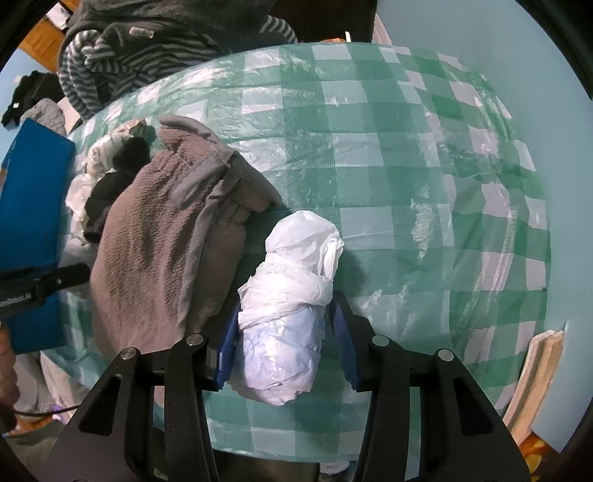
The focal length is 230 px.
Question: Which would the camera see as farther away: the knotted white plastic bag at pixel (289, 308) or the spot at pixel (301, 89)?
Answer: the spot at pixel (301, 89)

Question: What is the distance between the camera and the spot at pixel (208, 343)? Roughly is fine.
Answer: 8 cm

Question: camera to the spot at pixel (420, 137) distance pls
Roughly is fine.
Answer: 14 cm

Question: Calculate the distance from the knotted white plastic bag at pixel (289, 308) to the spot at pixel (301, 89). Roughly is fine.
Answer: 17 cm

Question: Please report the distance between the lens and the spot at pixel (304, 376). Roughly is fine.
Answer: 8 cm

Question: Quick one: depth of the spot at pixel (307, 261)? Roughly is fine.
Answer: 11 cm

